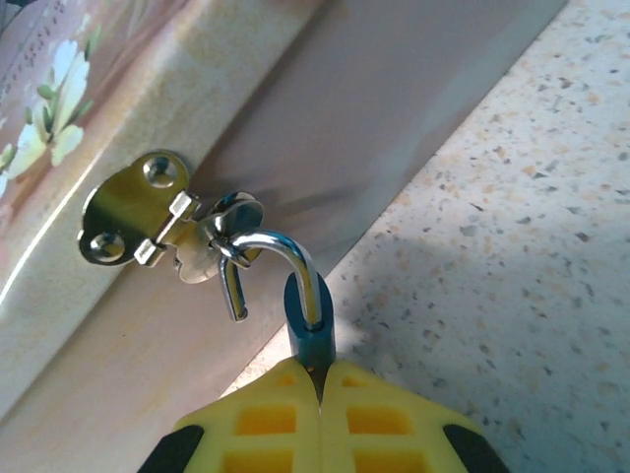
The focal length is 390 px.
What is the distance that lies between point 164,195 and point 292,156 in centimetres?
3.2

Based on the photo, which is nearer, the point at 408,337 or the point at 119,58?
the point at 119,58

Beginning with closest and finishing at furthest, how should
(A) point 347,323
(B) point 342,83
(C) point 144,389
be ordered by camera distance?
(B) point 342,83
(C) point 144,389
(A) point 347,323

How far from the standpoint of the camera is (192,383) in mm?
116

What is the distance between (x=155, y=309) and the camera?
3.44 inches

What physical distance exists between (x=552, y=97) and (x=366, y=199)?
0.197 feet

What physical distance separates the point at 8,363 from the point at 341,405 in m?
0.06

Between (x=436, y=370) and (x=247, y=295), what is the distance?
0.184 ft

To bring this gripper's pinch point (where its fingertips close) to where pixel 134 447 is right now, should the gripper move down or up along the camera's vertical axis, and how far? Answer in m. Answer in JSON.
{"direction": "down", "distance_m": 0.030}

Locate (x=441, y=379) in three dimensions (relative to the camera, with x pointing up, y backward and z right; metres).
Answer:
(-0.038, -0.104, 0.034)

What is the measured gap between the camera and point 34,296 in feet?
0.21

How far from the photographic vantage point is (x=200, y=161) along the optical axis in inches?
2.68

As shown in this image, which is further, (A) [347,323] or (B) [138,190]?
(A) [347,323]

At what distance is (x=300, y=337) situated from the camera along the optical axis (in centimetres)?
8.8

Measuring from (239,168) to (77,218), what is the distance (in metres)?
0.03

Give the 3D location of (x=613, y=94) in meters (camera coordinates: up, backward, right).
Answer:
(0.039, -0.101, 0.079)

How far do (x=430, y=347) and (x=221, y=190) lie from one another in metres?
0.07

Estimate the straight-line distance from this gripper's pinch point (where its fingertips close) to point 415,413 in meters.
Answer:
0.03

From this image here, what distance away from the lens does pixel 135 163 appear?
0.06 metres

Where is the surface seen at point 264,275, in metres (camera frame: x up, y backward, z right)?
(-0.010, -0.106, -0.014)

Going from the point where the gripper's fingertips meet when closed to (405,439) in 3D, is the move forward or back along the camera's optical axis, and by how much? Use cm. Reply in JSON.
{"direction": "back", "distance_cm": 3.4}

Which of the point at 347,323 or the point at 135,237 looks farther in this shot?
the point at 347,323

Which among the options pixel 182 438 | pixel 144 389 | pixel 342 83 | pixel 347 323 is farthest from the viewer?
pixel 347 323

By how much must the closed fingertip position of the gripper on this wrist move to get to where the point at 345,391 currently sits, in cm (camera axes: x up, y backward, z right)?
(0.5, 1.8, 0.4)

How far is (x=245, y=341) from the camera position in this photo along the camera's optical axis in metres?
0.12

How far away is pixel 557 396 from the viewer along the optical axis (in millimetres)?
91

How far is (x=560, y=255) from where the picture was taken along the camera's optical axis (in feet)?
0.32
